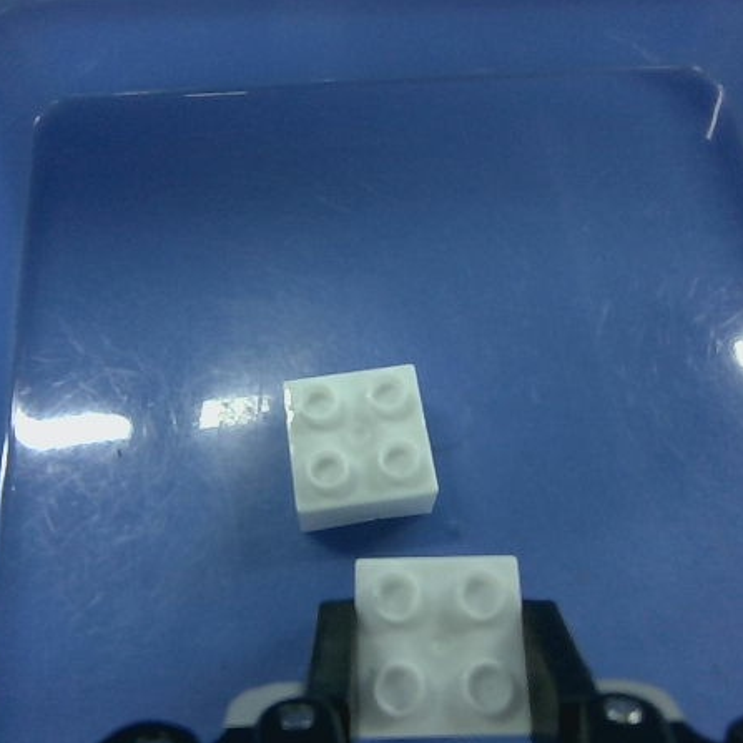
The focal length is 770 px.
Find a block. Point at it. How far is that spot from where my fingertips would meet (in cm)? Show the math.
Where the fingertips would meet: pixel (439, 654), depth ≈ 16.0 cm
Block: pixel (361, 454), depth ≈ 17.4 cm
Forward = object depth - fingertip depth = 17.4 - 16.0 = 1.4 cm
Right of the fingertips ≈ -1.7 cm
Down from the fingertips ≈ -4.0 cm
Straight-line distance = √(forward² + right² + down²) = √(1.4² + (-1.7)² + (-4.0)²) = 4.6 cm
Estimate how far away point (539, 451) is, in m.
0.20
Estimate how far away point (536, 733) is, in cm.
12.4
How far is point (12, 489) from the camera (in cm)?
18.7
